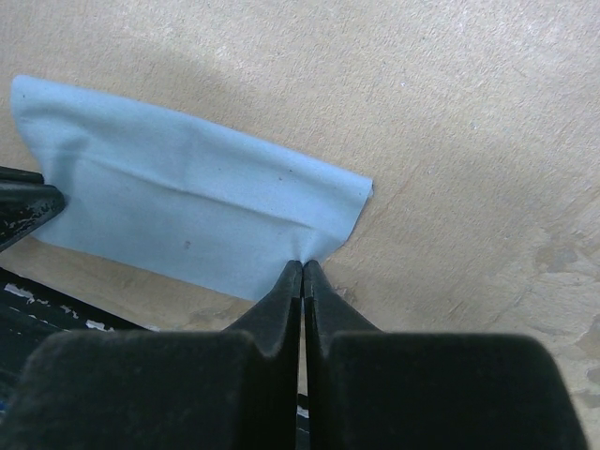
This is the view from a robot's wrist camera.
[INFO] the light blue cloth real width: 7 centimetres
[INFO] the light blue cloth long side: 13 centimetres
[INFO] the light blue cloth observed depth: 15 centimetres
